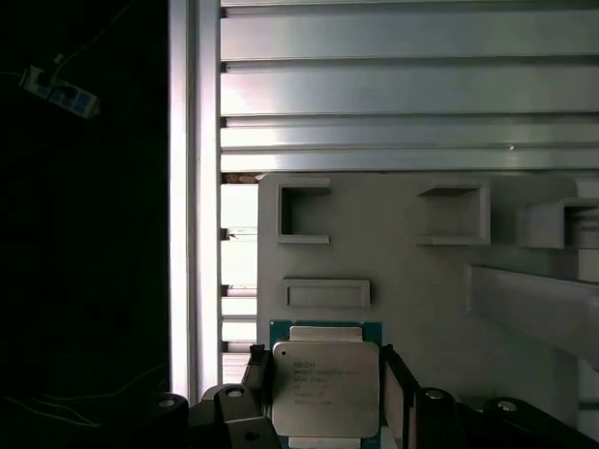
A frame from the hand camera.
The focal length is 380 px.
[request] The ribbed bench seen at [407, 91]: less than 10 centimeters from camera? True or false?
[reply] False.
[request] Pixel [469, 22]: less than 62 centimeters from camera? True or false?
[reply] True.
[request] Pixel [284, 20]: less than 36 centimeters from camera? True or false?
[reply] True.
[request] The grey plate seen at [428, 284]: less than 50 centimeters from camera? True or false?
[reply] True.
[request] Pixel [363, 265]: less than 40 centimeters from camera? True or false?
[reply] True.
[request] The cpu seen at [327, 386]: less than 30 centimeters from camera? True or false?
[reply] True.
